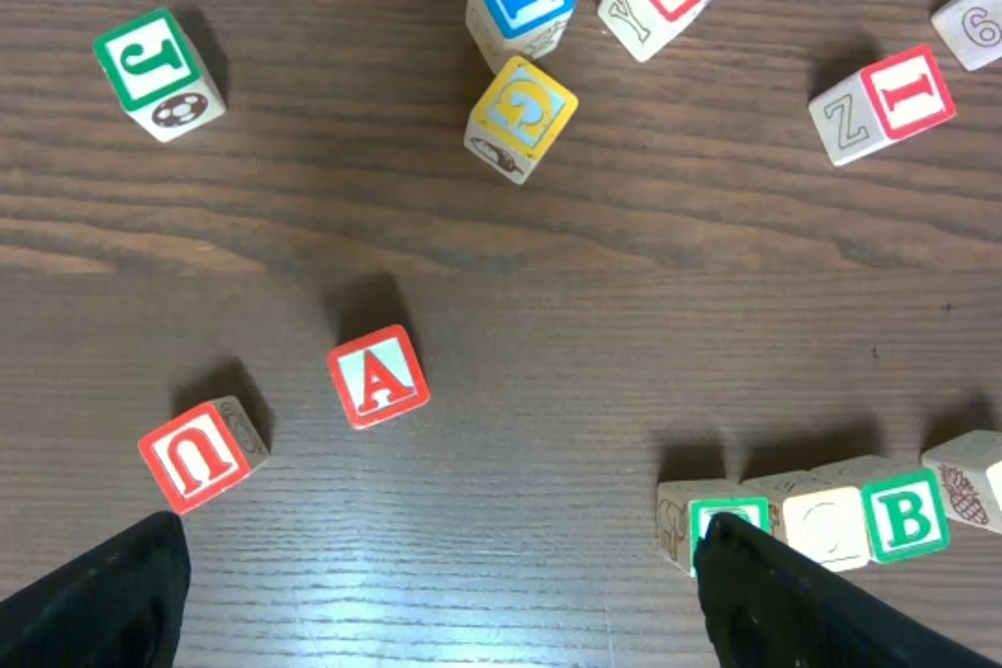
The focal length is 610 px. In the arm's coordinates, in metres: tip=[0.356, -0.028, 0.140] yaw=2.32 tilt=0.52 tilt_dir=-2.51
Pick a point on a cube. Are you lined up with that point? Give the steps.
Cube: at (976, 464)
Where the gripper would land: (412, 440)
Error right in the image ≈ 0.218 m
Error up in the image ≈ -0.006 m
Image right, in the arm's axes = (cos(yaw), sin(yaw)) = (cos(2.32), sin(2.32)) = (-0.681, 0.732)
Image up, in the arm's axes = (-sin(yaw), cos(yaw)) = (-0.732, -0.681)
Move = error right × image right + error up × image up = 0.218 × (-0.681, 0.732) + (-0.006) × (-0.732, -0.681) = (-0.144, 0.164) m
New position = tip + move = (0.356, -0.028) + (-0.144, 0.164) = (0.212, 0.136) m
Distance to move = √((-0.144)² + 0.164²) = 0.218 m
Lined up (within 0.02 m)? 0.218 ≥ 0.02, so no
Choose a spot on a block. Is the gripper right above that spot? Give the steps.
Block: at (147, 54)
Where the gripper would land: (412, 440)
Error right in the image ≈ -0.097 m
Error up in the image ≈ 0.139 m
Image right, in the arm's axes = (cos(yaw), sin(yaw)) = (cos(2.32), sin(2.32)) = (-0.681, 0.732)
Image up, in the arm's axes = (-sin(yaw), cos(yaw)) = (-0.732, -0.681)
Move = error right × image right + error up × image up = -0.097 × (-0.681, 0.732) + 0.139 × (-0.732, -0.681) = (-0.036, -0.166) m
New position = tip + move = (0.356, -0.028) + (-0.036, -0.166) = (0.320, -0.194) m
Distance to move = √((-0.036)² + (-0.166)²) = 0.170 m
Lined up (within 0.02 m)? 0.170 ≥ 0.02, so no
